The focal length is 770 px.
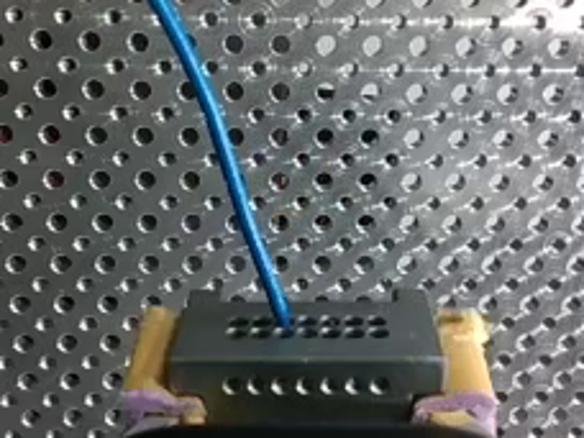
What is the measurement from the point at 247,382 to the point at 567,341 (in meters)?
0.300

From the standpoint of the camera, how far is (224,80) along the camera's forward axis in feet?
1.079

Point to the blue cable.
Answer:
(211, 116)

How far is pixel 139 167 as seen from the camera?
0.340 meters

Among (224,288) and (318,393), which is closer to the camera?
(318,393)

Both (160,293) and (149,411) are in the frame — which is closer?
(149,411)

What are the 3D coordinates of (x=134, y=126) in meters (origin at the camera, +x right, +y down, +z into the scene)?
(-0.068, -0.040, 0.335)

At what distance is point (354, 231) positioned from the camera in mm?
350

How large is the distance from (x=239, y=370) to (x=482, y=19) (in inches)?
9.91

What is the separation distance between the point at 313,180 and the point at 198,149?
2.07 inches

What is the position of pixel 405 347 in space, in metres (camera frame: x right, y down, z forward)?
(0.016, 0.018, 0.105)

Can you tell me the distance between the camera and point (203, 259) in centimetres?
35.2

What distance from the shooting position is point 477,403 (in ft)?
0.349

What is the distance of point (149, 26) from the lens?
1.050 feet

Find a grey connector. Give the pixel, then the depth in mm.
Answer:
(306, 365), 104 mm

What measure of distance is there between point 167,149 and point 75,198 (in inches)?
1.87

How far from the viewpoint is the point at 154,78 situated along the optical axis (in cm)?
32.9

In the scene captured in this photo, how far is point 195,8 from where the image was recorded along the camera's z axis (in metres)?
0.315
